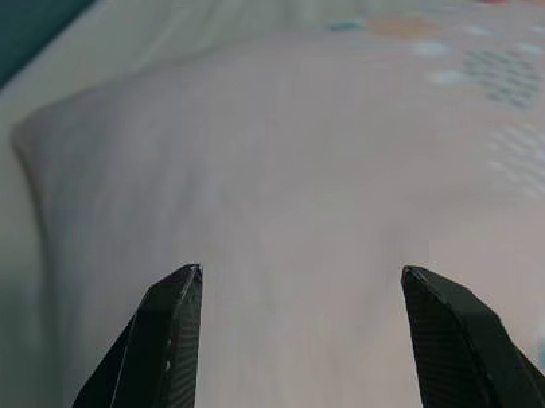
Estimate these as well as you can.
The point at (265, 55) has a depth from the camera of 392 mm.
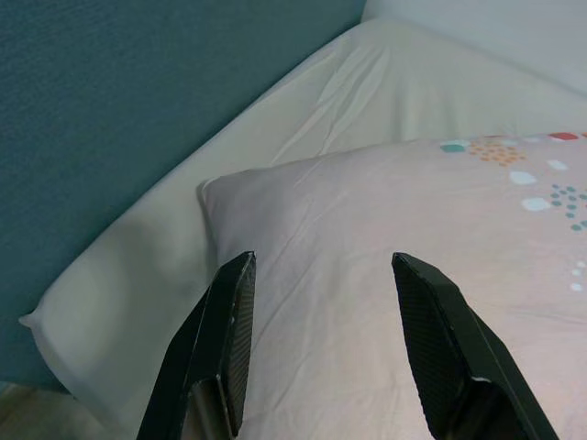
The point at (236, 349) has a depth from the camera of 80 mm.
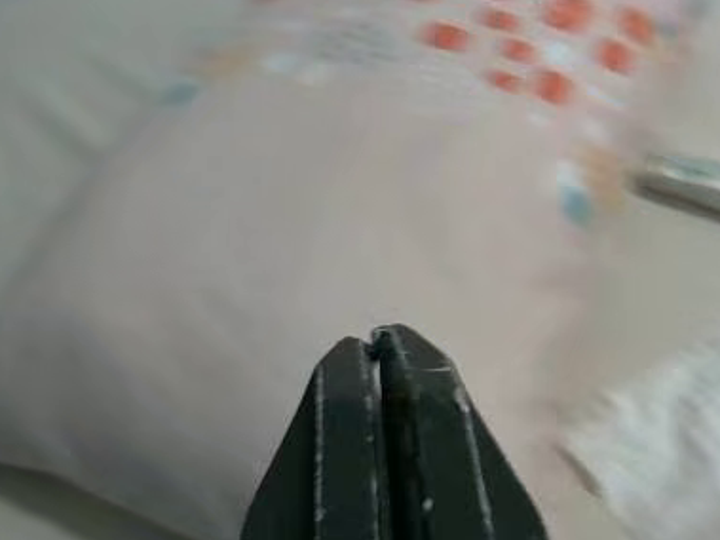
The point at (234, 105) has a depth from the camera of 535 mm.
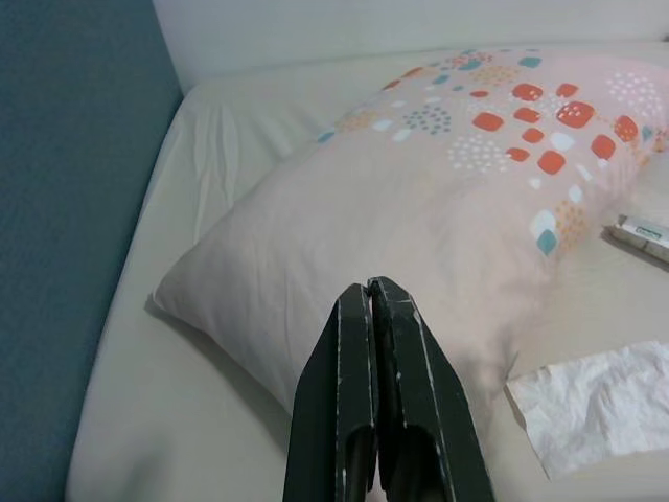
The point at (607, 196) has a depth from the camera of 398 mm.
